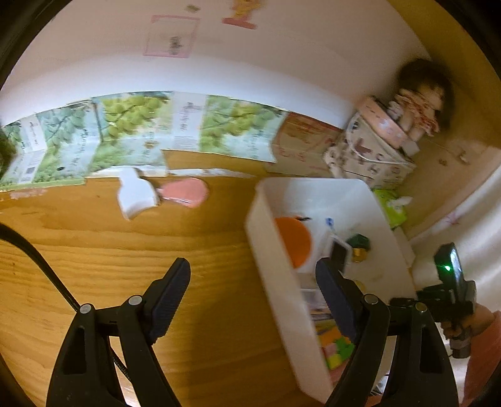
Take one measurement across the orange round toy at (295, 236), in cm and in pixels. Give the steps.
Physical span ~ 6.5 cm
Edges: (288, 217), (305, 260)
Apparent span = sqrt((305 - 288)**2 + (260 - 217)**2) = 46 px
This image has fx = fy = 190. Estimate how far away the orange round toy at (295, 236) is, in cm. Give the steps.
Depth = focal length * physical span / apparent span = 190 * 6.5 / 46 = 26.8 cm
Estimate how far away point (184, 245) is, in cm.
24.2
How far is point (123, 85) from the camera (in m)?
0.207
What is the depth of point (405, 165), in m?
0.314
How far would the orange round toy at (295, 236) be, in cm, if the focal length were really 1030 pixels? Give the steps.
Depth = focal length * physical span / apparent span = 1030 * 6.5 / 46 = 145.5 cm
